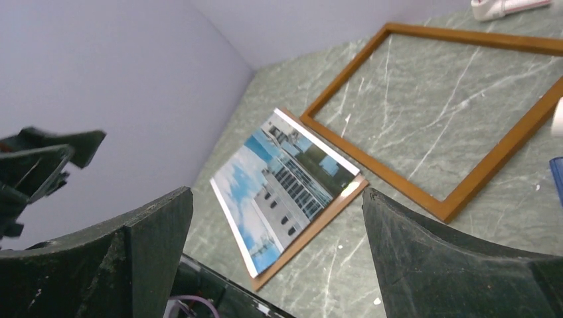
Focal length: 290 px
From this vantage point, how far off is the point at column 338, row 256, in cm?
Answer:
49.3 cm
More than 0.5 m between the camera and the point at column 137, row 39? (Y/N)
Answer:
Y
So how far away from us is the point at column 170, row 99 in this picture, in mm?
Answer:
907 mm
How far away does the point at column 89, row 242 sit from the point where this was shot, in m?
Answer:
0.076 m
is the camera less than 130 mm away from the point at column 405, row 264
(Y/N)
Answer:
Y
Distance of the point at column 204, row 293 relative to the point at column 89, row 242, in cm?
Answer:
63.4 cm
